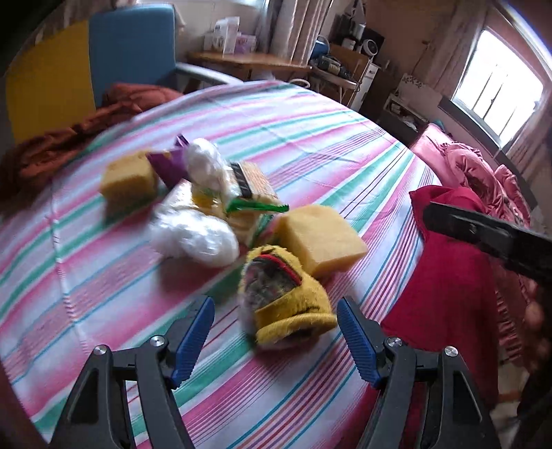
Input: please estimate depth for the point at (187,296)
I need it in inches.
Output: 6.2 inches
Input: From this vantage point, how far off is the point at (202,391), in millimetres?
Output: 117 millimetres
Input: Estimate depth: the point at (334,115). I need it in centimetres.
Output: 47.3 centimetres
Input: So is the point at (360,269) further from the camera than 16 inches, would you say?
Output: no
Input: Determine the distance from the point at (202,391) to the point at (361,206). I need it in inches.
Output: 10.7 inches
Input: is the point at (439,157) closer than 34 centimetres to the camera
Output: no
